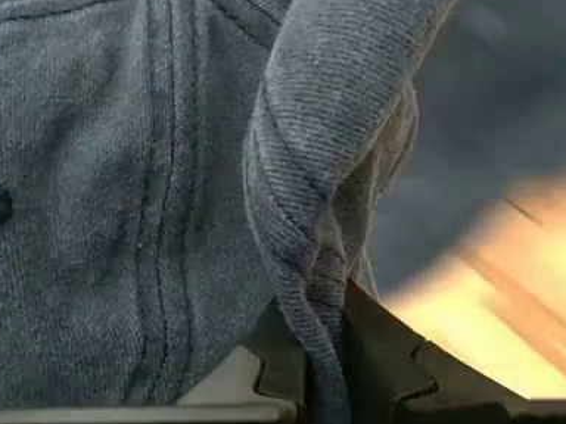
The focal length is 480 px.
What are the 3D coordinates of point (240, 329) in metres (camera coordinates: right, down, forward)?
(-0.012, 0.032, 0.131)

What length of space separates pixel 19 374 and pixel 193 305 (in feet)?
0.17

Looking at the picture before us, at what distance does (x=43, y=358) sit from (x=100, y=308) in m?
0.02

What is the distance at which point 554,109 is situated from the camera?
270 mm

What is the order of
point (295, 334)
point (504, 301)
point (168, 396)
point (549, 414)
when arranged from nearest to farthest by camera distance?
point (549, 414) < point (295, 334) < point (168, 396) < point (504, 301)

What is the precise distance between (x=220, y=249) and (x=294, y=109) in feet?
0.21

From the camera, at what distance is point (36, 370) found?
5.05 inches

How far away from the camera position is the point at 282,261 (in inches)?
3.23

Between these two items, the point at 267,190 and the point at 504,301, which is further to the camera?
the point at 504,301

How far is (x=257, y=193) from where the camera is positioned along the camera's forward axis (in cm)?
8.4

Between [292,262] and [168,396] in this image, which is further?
[168,396]

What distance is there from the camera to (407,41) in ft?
0.27

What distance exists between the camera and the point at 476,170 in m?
0.30

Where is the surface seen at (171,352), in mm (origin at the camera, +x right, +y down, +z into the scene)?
(-30, 38, 128)

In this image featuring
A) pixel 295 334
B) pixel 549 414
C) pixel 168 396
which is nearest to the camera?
pixel 549 414

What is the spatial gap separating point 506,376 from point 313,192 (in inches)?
10.32

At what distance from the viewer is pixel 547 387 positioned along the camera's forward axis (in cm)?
26.9

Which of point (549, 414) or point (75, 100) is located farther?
point (75, 100)

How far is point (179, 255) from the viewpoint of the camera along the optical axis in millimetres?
136

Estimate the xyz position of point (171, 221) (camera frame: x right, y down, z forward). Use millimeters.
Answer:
(-32, 3, 136)

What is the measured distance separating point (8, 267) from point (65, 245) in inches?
0.64

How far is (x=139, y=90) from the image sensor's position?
138mm
